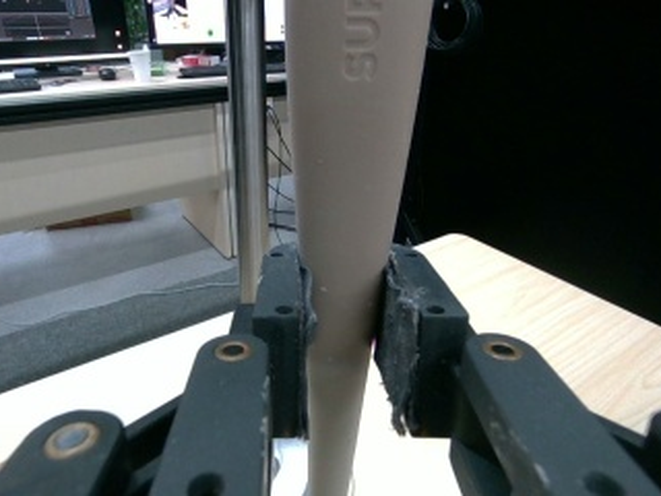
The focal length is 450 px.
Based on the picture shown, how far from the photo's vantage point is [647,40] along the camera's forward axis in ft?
3.072

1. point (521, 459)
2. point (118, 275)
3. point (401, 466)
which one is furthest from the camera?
point (118, 275)

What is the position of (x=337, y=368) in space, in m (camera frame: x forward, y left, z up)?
(0.110, -0.002, -0.029)

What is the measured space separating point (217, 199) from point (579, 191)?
1.352 m

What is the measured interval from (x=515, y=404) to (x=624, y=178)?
1.186 metres

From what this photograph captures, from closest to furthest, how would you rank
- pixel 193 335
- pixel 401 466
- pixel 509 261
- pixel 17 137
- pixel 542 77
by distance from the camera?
pixel 401 466 → pixel 193 335 → pixel 509 261 → pixel 542 77 → pixel 17 137

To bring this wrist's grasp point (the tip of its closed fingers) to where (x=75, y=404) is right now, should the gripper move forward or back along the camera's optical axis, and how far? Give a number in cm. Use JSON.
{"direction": "forward", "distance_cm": 31.3}

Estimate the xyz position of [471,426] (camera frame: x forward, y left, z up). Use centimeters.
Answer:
(7.3, -2.3, -2.9)

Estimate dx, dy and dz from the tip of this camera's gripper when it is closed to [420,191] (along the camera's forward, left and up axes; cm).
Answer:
(150.8, -31.4, 21.0)

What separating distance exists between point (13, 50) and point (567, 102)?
1.851 m

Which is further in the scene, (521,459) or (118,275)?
(118,275)

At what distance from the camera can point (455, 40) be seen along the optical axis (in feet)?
4.229

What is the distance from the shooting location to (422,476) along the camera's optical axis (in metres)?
0.381

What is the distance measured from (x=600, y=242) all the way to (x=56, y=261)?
2.035m

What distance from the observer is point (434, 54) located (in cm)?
139.5

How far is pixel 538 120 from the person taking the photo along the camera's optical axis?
1.178 metres

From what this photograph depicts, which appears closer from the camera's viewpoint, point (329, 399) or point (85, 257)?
point (329, 399)

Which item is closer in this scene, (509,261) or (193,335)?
(193,335)

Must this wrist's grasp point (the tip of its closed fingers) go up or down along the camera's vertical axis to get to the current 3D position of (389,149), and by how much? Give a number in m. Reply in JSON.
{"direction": "up", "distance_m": 0.024}

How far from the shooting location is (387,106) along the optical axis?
71mm

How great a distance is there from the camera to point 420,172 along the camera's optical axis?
158.6 cm

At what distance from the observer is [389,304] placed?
93mm

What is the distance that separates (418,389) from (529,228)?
131.8 cm

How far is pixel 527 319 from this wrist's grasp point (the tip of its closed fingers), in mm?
520

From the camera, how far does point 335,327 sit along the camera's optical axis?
0.097 m

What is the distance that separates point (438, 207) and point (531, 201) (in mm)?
359

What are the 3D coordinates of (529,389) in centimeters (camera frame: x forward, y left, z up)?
(6.5, -2.8, -2.0)
